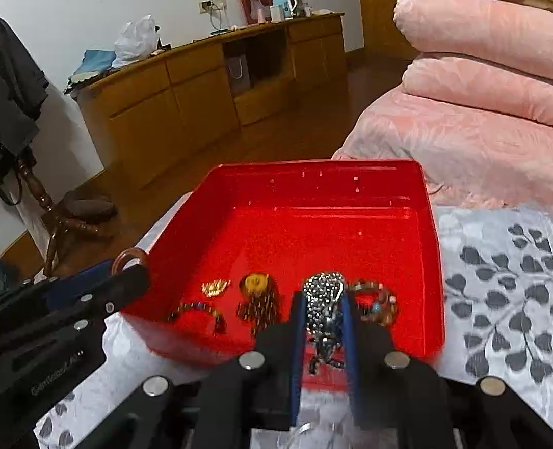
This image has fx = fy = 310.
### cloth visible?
Yes

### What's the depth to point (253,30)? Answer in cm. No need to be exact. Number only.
167

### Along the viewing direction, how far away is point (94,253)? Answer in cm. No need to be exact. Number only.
131

